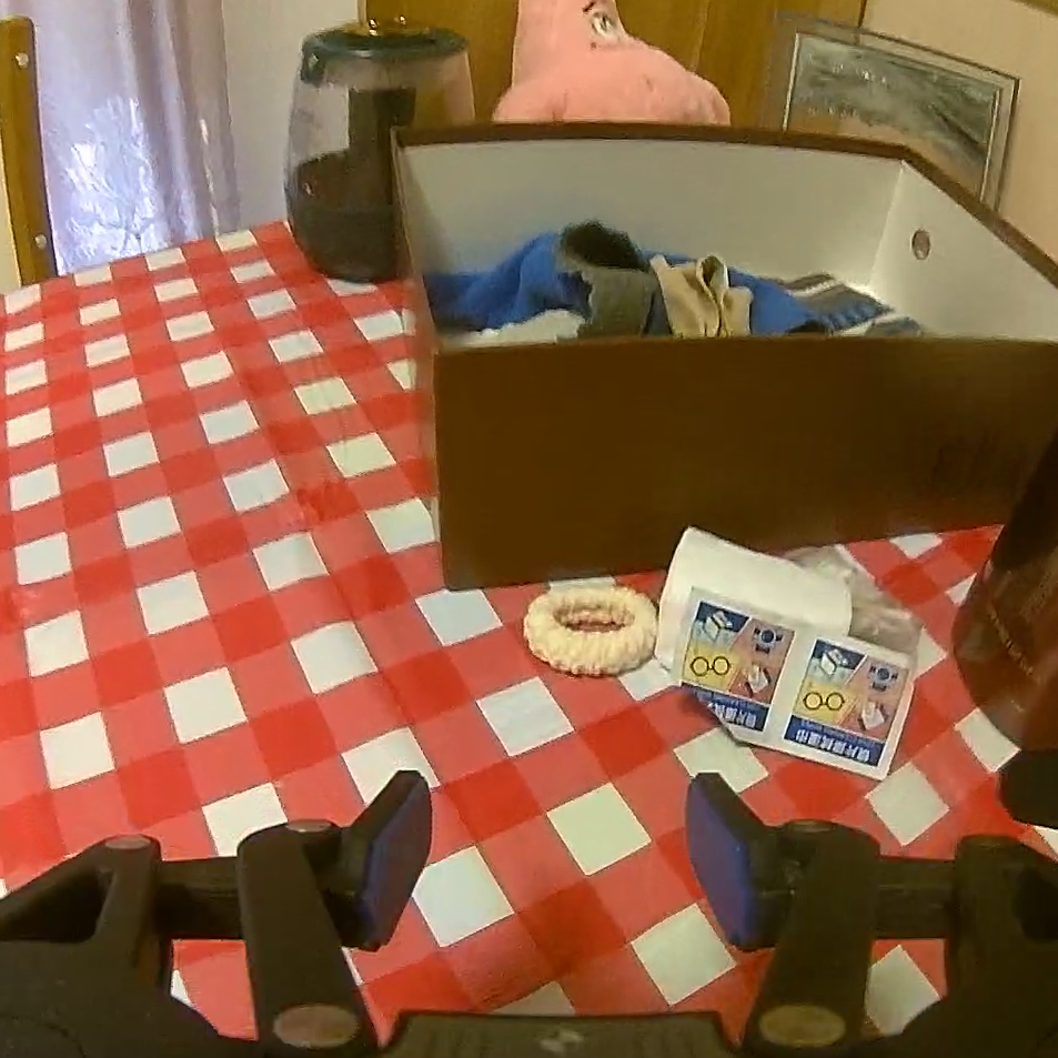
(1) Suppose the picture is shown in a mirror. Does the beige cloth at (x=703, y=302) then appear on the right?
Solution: No.
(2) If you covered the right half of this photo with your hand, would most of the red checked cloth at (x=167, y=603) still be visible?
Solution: Yes.
